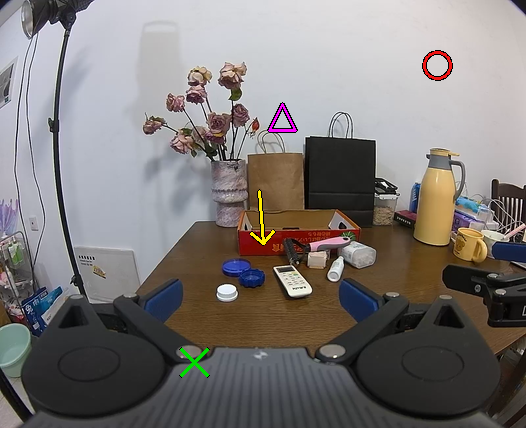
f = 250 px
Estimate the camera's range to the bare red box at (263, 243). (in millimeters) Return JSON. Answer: {"value_mm": 631}
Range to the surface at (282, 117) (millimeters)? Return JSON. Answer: {"value_mm": 885}
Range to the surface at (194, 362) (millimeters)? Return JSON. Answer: {"value_mm": 56}
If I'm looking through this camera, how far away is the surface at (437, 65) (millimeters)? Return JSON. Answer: {"value_mm": 773}
